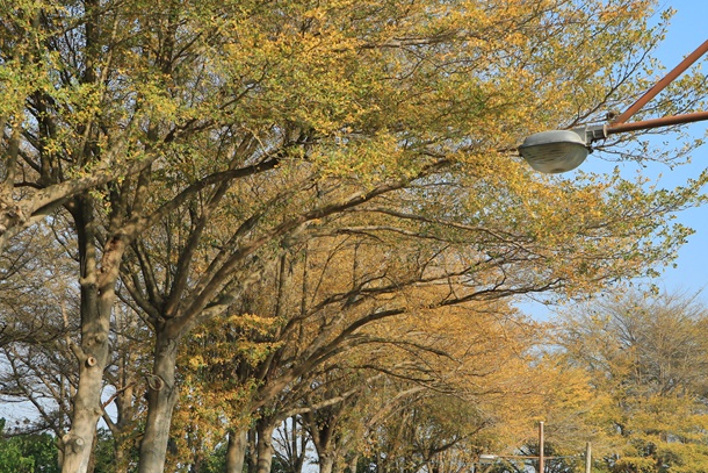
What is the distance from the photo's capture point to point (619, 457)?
52.1m

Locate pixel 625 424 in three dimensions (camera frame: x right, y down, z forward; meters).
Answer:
(13.66, 9.47, 50.42)

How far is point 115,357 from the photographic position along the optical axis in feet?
111

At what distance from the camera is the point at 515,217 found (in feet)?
56.8

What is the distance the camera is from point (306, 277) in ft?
90.1

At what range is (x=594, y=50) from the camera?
1557 cm

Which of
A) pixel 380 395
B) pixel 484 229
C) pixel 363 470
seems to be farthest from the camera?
pixel 363 470

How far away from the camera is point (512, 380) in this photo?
30.9 m

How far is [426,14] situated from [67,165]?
237 inches

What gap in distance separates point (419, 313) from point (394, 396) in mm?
12998

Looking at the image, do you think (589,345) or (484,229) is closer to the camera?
(484,229)

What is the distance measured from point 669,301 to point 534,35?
131 feet

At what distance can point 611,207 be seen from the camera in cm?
1670

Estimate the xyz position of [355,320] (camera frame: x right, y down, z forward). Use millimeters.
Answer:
(48, 2195, 26430)

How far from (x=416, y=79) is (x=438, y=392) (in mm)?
17378

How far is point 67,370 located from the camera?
33.6 metres

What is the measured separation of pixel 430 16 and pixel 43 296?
1760 cm

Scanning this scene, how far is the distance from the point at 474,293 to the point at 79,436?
901 cm

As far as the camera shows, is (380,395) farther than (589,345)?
No

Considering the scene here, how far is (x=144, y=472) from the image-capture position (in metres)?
19.1

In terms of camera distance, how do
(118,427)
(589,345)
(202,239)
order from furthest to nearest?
(589,345) → (118,427) → (202,239)

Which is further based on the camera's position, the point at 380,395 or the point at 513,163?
the point at 380,395

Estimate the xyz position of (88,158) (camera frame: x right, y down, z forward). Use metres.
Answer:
(-4.30, -1.26, 16.49)
